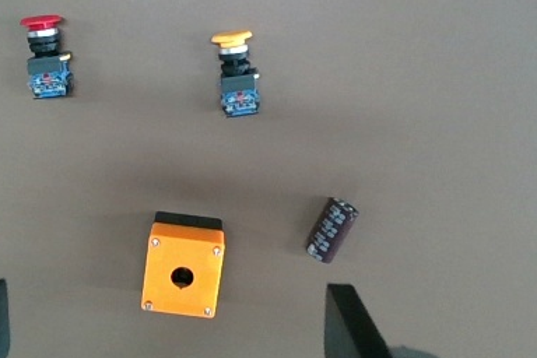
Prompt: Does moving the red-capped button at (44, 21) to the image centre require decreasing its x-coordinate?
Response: no

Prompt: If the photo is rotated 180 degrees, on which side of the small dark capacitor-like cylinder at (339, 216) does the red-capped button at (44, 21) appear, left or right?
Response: right

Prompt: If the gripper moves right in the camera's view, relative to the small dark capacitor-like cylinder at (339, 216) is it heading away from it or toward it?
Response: toward it

